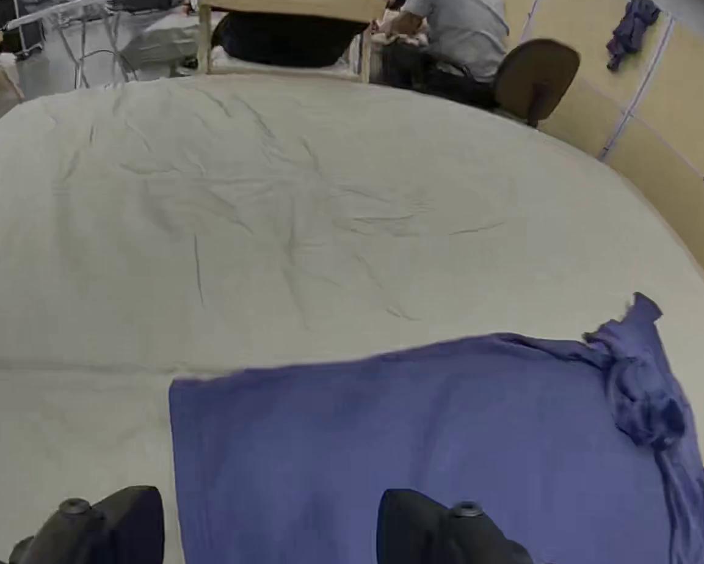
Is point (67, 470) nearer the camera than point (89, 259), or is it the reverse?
point (67, 470)
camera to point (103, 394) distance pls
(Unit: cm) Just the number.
17.1
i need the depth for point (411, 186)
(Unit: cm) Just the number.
43.0
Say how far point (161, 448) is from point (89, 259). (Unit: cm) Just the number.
18.2
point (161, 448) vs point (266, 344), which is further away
point (266, 344)
